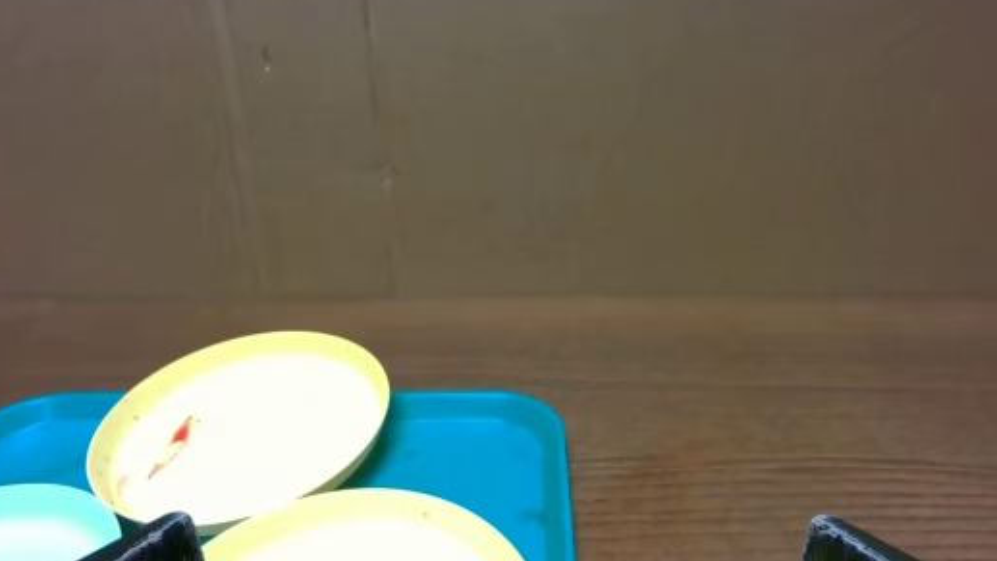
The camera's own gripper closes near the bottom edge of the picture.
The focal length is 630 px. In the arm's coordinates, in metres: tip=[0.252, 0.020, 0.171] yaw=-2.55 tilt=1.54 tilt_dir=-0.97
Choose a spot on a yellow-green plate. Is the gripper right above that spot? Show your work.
Yellow-green plate: at (243, 428)
Spot straight below the gripper: below the image
Offset right in the image: about -0.183 m
Offset up in the image: about 0.274 m
Image right, in the arm's axes = (cos(yaw), sin(yaw)) = (cos(-2.55), sin(-2.55)) = (-0.830, -0.558)
Image up, in the arm's axes = (-sin(yaw), cos(yaw)) = (0.558, -0.830)
Move = offset right * image right + offset up * image up = -0.183 * (-0.830, -0.558) + 0.274 * (0.558, -0.830) = (0.305, -0.125) m
Target = tip + move = (0.252, 0.020) + (0.305, -0.125) = (0.557, -0.105) m
Distance to move = sqrt(0.305^2 + (-0.125)^2) = 0.330 m
Lined up (within 0.02 m)? 0.330 >= 0.02, so no
